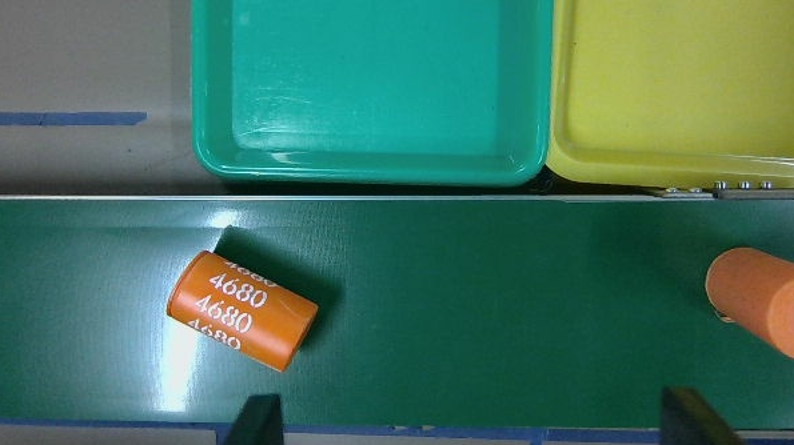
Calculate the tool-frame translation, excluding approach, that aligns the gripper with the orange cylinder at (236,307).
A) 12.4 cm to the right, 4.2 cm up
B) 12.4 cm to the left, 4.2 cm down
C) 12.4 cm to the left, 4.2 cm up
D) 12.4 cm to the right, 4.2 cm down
B
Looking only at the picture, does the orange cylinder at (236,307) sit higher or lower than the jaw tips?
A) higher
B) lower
A
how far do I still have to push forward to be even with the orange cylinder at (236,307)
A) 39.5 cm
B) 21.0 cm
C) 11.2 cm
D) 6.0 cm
B
